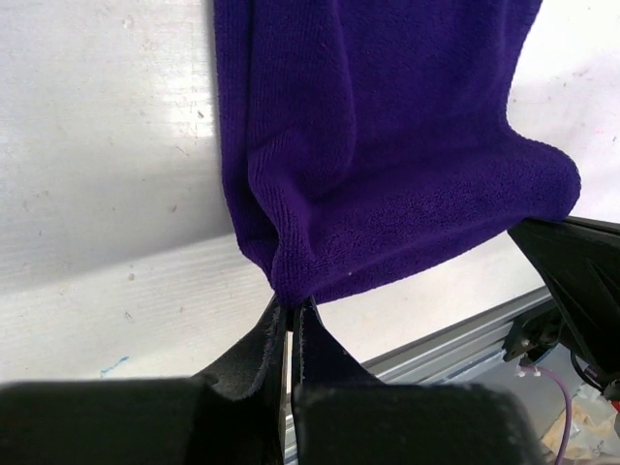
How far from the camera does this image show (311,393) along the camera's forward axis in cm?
3.3

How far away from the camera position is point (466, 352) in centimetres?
38.7

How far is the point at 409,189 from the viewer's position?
15.5 centimetres

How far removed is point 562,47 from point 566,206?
109 mm

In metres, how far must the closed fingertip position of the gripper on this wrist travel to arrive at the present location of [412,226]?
0.06

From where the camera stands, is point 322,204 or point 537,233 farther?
point 537,233

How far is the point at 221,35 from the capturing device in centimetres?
12.8

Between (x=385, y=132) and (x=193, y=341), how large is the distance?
14.3 centimetres

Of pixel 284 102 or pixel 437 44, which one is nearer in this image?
pixel 284 102

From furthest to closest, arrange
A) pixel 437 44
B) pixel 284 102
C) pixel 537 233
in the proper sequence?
pixel 537 233
pixel 437 44
pixel 284 102

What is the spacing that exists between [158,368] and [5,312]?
0.08m

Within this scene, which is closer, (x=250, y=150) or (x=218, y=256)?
(x=250, y=150)

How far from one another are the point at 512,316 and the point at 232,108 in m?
0.38

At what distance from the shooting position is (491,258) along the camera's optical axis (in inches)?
12.28

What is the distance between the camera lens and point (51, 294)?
14.9cm

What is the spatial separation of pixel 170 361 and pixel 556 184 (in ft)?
0.69

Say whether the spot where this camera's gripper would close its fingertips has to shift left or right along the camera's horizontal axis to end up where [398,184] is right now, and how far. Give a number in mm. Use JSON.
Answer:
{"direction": "right", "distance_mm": 43}

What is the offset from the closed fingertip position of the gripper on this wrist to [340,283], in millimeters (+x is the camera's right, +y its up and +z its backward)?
(18, 5, -3)

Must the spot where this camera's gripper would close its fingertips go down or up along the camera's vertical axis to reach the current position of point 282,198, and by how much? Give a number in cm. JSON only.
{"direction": "up", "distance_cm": 3.8}

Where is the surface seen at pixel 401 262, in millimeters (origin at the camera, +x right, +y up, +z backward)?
(37, -11, -162)

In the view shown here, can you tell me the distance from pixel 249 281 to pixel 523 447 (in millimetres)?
173

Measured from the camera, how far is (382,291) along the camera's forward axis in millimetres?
259

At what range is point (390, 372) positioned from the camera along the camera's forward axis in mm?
327

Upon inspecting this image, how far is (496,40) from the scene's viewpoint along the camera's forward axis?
171 mm

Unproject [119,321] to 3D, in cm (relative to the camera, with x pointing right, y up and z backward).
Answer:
(-8.9, -3.9, -17.0)

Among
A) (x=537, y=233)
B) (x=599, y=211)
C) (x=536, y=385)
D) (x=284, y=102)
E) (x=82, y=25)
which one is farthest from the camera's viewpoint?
(x=536, y=385)

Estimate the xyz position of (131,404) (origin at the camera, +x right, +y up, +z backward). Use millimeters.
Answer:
(-16, -15, -32)
